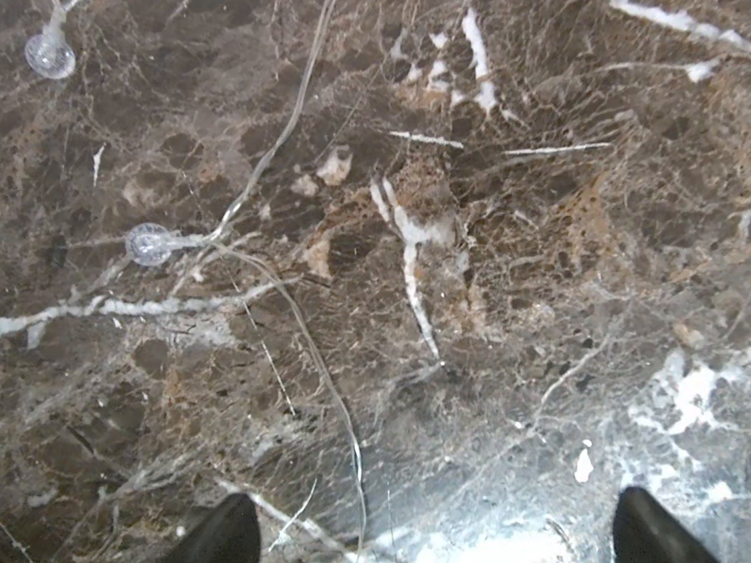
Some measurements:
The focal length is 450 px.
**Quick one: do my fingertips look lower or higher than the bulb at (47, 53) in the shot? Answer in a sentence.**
The fingertips are lower in the shot.

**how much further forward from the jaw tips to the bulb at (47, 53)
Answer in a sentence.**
Counting only the direction the gripper points, the bulb at (47, 53) is ahead of the jaw tips by 0.157m.

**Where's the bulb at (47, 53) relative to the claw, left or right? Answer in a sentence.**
With respect to the fingers, the bulb at (47, 53) is located on the left.

